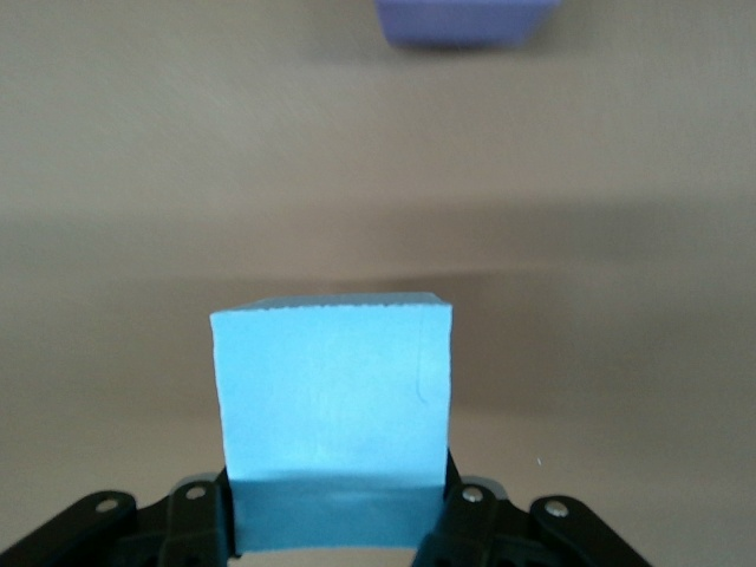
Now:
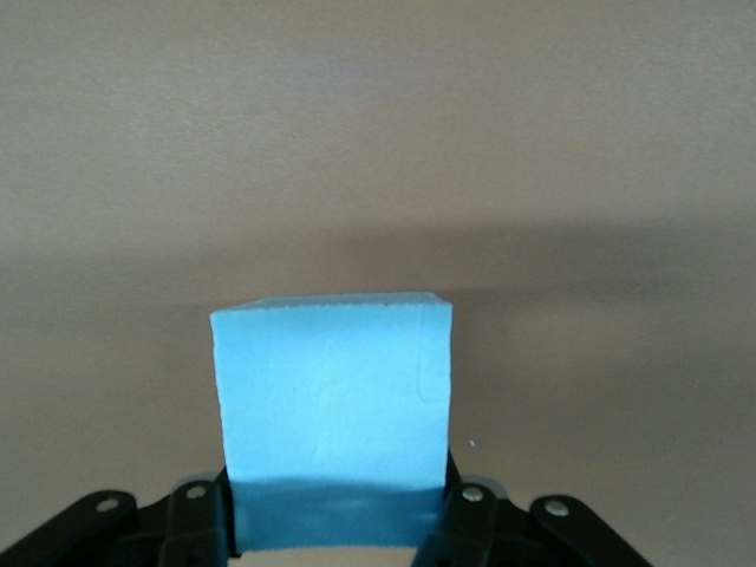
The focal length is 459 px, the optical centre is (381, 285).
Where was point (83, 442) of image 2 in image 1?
hidden
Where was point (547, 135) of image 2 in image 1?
[612, 258]
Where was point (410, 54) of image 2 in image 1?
[522, 201]
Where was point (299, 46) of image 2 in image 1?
[445, 192]
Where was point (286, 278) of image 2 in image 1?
hidden
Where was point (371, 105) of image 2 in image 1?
[492, 233]
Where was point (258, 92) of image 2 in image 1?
[412, 220]
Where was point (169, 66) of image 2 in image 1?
[350, 200]
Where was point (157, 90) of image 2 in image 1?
[340, 215]
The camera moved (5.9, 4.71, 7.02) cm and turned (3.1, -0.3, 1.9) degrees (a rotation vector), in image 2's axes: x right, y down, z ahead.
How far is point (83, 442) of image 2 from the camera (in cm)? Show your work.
Same point in image 1: hidden, so can't triangulate
Depth by eye ≈ 19.2 cm
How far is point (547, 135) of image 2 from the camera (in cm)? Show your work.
Same point in image 1: (612, 258)
Lens distortion: small
Without the rotation = (612, 258) rotated by (-3.1, 0.3, -1.9) degrees = (614, 275)
Parallax in y = 275 − 135 = 140 px
Pixels from centre = 275 − 285 = -10 px
Depth = (focal length × move down − pixels from centre × move ahead) ÷ parallax = (459 × 4.71 − (-10) × 7.02) ÷ 140 = (2161.89 − (-70.2)) ÷ 140 = 2232.09 ÷ 140 = 15.9 cm
